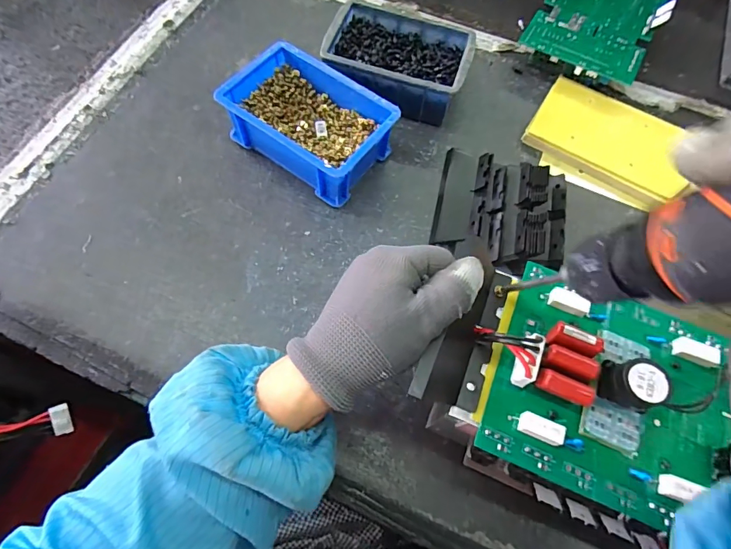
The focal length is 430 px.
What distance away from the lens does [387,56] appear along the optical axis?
0.46 metres

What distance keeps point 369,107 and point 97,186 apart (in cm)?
26.9

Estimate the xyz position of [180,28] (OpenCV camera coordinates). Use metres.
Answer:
(-0.221, -0.293, 0.513)

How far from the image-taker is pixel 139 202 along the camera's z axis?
0.40 m

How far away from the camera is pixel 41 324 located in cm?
35.5

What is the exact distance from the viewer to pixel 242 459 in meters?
0.22

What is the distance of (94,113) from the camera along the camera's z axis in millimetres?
450

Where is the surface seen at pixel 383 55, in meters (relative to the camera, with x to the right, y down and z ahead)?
(0.020, -0.233, 0.457)

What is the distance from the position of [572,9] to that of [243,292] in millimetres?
512

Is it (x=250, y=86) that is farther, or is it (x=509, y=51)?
(x=509, y=51)

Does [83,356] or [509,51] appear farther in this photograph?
[509,51]

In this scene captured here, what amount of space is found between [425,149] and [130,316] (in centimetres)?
32.3

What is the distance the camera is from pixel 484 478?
32.2cm

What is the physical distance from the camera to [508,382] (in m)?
0.25

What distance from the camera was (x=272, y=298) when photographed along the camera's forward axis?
14.59 inches

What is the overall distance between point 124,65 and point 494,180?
1.402ft

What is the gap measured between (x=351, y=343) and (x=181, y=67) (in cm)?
42.2

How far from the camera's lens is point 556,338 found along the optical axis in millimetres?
252

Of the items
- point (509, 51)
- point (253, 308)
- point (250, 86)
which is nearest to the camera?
point (253, 308)

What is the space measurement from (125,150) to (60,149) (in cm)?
6.6

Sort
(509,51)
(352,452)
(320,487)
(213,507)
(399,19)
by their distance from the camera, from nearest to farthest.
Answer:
(213,507) < (320,487) < (352,452) < (399,19) < (509,51)

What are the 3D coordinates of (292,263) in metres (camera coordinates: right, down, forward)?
(-0.065, -0.010, 0.387)

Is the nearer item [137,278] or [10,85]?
[137,278]
